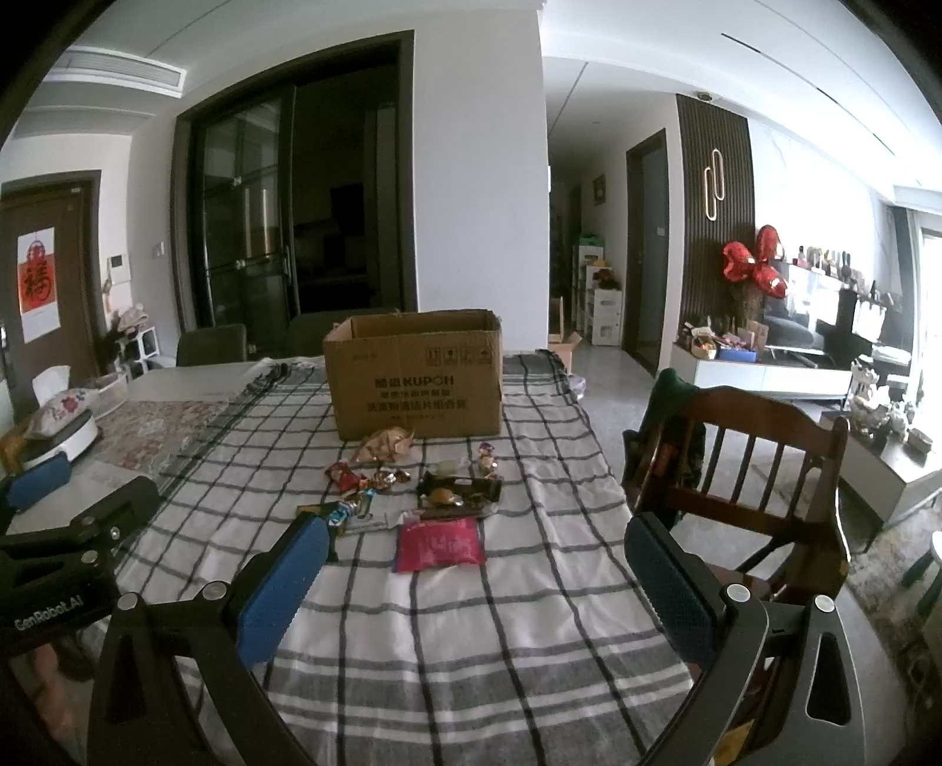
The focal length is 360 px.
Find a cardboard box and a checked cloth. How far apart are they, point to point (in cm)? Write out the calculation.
Cardboard box: pixel (427, 373), depth ≈ 45.2 cm
Checked cloth: pixel (537, 655), depth ≈ 20.7 cm
Gap across the image ≈ 23.8 cm
Depth gap = 45.2 - 20.7 = 24.5 cm
Distance = sqrt(gap across the image^2 + depth gap^2) = sqrt(23.8^2 + 24.5^2) = 34.2 cm
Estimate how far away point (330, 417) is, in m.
0.566
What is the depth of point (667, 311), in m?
2.443
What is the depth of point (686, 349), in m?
2.113
